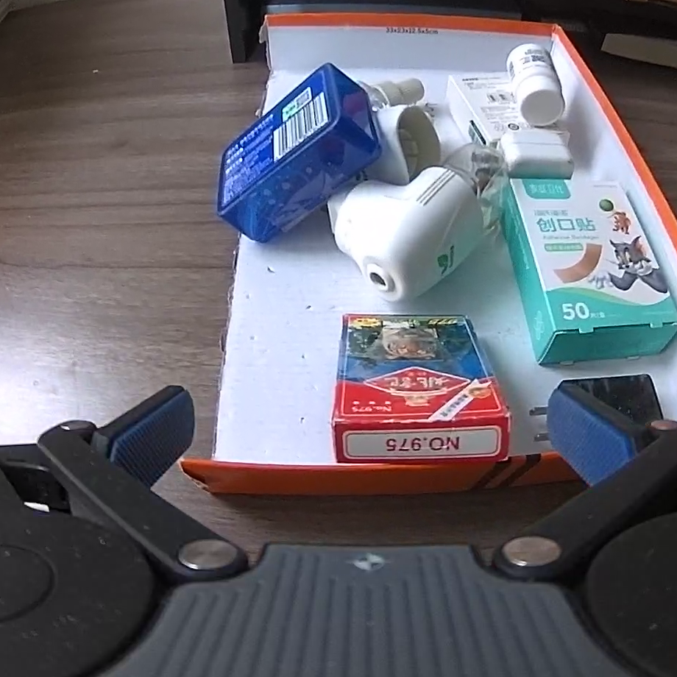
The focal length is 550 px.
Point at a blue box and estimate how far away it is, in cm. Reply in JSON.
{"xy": [278, 173], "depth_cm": 25.9}
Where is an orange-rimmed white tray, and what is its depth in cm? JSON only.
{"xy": [294, 289], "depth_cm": 27.6}
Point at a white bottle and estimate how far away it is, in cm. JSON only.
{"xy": [536, 83], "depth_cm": 30.8}
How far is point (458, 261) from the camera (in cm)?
26.3
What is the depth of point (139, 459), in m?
0.104
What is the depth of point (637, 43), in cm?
42.9
